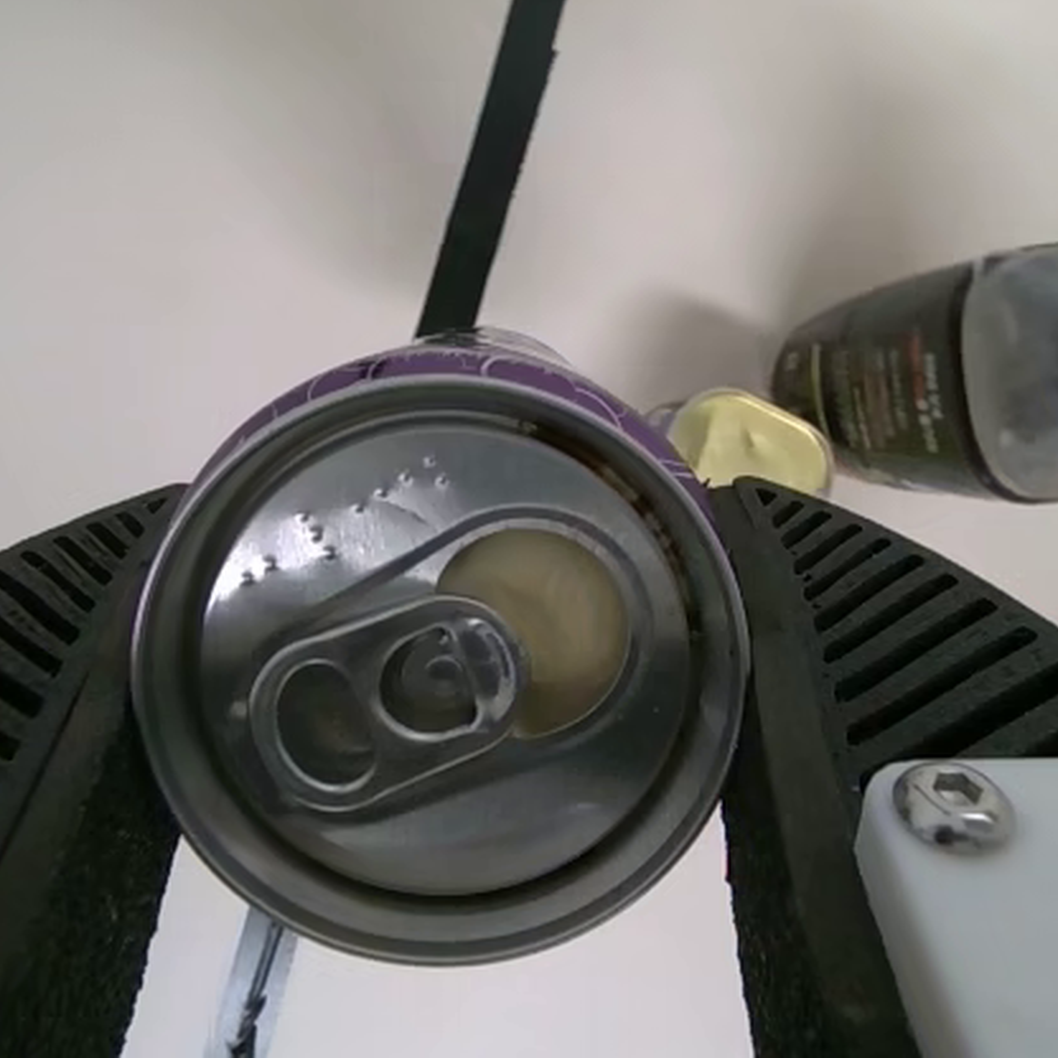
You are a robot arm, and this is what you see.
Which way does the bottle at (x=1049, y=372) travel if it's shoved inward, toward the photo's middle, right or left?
left
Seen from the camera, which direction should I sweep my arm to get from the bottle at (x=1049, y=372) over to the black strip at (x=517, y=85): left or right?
left
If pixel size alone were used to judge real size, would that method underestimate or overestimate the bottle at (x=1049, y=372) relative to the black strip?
overestimate
